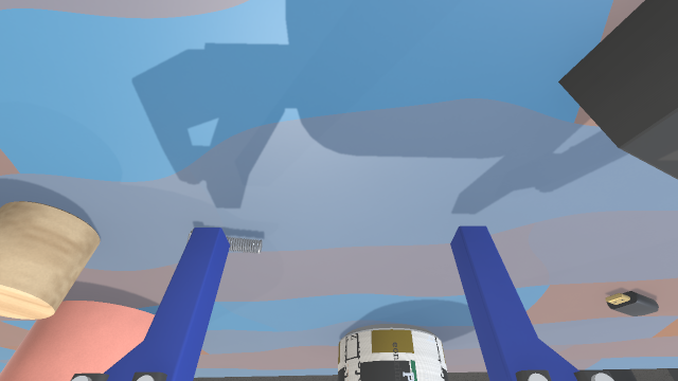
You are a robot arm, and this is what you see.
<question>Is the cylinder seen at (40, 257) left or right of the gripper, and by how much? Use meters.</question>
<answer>Compared with the fingertips, the cylinder seen at (40, 257) sits off to the side by 0.107 m left.</answer>
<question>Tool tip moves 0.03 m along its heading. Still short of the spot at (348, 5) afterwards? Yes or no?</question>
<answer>No</answer>
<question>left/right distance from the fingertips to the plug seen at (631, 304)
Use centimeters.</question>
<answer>With respect to the gripper tips, the lateral displacement of the plug seen at (631, 304) is 14.9 cm right.</answer>
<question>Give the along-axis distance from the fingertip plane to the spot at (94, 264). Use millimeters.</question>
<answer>Along where the gripper points, the separation between its tips and the spot at (94, 264) is 16 mm.</answer>
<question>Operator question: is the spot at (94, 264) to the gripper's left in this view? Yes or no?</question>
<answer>Yes</answer>
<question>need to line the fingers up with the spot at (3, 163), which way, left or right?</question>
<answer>Relative to the end effector, the spot at (3, 163) falls on the left.</answer>
